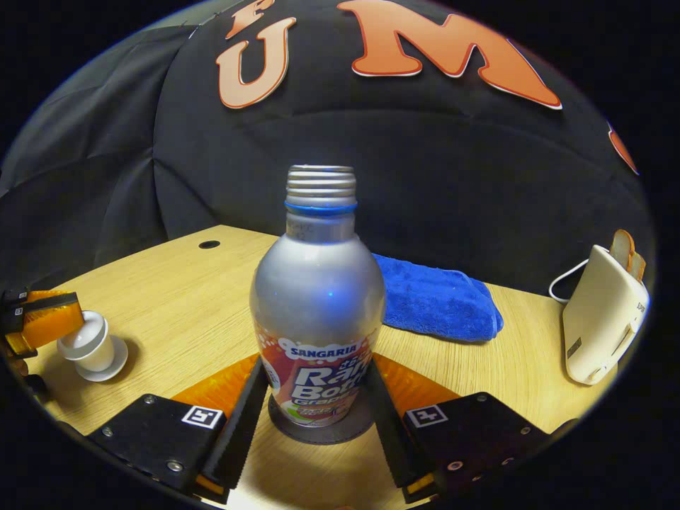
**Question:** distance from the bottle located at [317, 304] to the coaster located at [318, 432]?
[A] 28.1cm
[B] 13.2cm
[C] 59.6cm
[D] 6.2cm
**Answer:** B

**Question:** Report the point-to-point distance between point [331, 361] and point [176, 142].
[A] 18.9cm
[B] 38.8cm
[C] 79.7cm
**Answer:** C

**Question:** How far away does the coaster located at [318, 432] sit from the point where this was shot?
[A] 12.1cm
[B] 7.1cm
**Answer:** A

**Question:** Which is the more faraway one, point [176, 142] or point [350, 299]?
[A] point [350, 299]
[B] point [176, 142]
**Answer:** B

